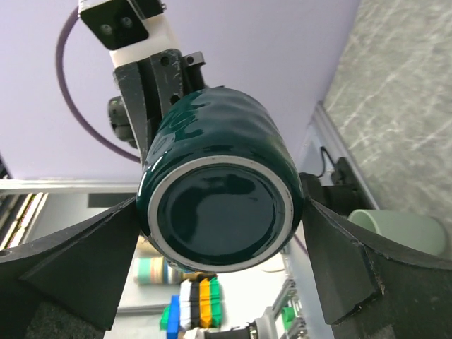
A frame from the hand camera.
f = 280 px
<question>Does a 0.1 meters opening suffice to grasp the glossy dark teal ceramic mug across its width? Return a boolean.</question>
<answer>true</answer>
